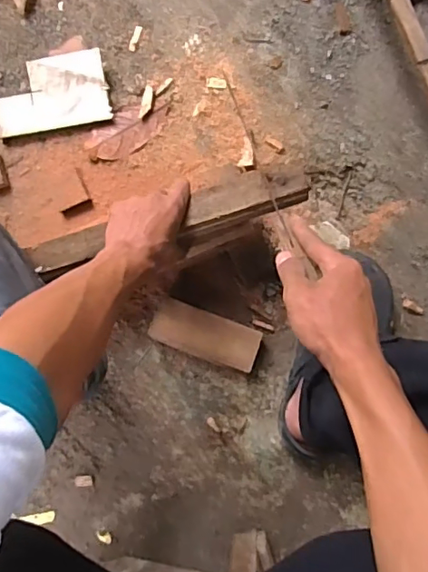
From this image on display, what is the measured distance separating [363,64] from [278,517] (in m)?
0.654

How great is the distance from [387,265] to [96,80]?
0.494m

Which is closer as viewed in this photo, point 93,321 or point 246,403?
point 93,321

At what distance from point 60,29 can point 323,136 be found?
44.2cm

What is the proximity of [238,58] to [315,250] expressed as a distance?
428 millimetres

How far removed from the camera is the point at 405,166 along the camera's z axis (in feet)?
2.435

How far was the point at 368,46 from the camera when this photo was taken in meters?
0.751

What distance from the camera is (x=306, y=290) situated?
42.0 centimetres

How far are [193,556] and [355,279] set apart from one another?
0.513 metres

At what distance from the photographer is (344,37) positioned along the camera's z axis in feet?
2.466

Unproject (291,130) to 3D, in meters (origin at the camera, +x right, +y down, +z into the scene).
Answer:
(0.111, -0.226, 0.755)

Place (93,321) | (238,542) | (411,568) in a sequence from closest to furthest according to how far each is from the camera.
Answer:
(411,568)
(93,321)
(238,542)

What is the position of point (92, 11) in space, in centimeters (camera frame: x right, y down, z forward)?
(-18.9, -42.5, 79.2)

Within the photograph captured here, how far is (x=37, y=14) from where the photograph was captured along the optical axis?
2.656 ft

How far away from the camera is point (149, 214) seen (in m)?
0.568

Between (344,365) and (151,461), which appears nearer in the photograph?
(344,365)

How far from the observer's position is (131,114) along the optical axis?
30.34 inches

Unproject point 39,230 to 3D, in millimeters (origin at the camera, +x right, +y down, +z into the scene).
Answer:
(-262, -85, 781)

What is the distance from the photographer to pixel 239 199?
1.969ft

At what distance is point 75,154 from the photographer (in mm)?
774

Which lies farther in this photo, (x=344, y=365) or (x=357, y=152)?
(x=357, y=152)

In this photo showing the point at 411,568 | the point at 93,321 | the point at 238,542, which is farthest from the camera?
the point at 238,542

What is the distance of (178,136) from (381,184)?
0.301 meters
